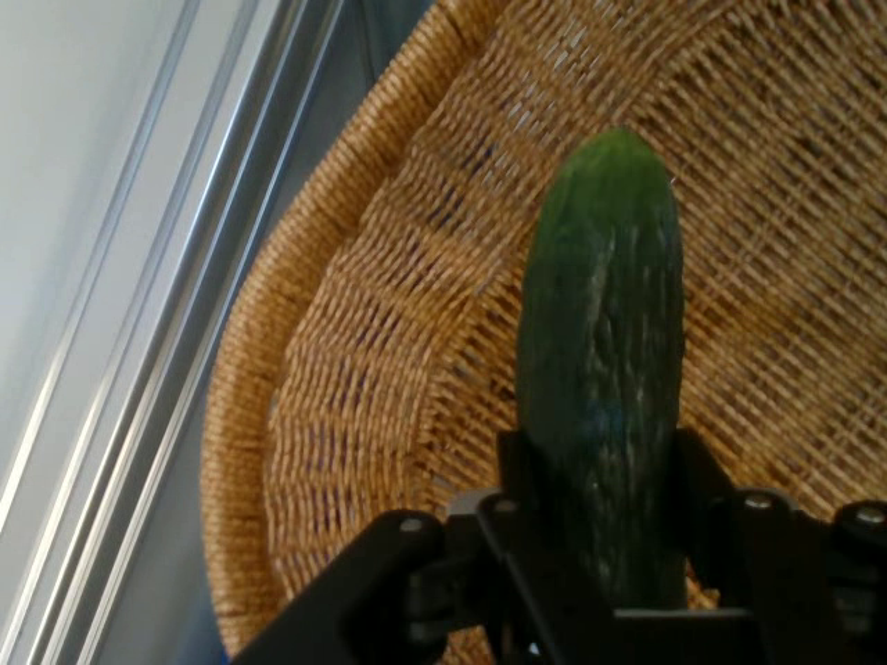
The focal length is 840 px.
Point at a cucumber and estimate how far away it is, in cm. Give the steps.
Location: (604, 359)
Edges: (517, 369), (681, 368)
Span in the image = √((681 - 517)² + (369 - 368)²) = 164 px
Physical span ≈ 3.2 cm
Depth = focal length · physical span / span in the image = 840 · 3.2 / 164 = 16.4 cm
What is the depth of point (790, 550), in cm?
11.8
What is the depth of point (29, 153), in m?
0.374
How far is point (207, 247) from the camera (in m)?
0.381
